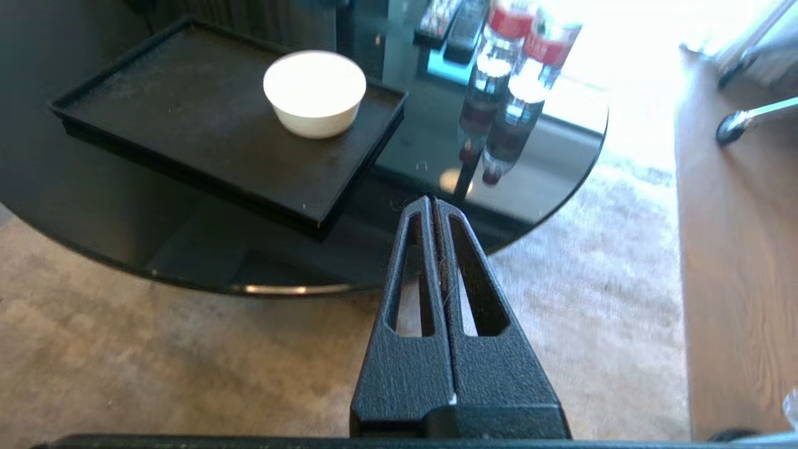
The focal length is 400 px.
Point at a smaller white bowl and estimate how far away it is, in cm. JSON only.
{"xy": [314, 80], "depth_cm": 50.6}
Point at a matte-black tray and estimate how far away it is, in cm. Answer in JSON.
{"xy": [173, 108], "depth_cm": 47.8}
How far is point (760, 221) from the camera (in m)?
1.09
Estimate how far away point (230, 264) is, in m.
0.38
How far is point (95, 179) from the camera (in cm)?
41.6
